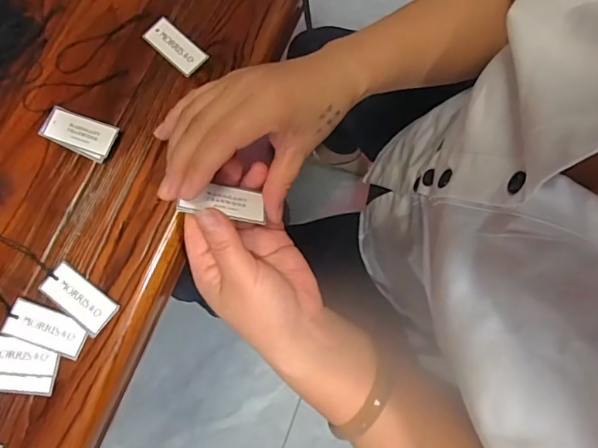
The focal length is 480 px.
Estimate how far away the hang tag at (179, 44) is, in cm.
40.3
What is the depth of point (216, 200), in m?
0.30
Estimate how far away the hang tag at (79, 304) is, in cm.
35.2
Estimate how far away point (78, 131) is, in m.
0.38
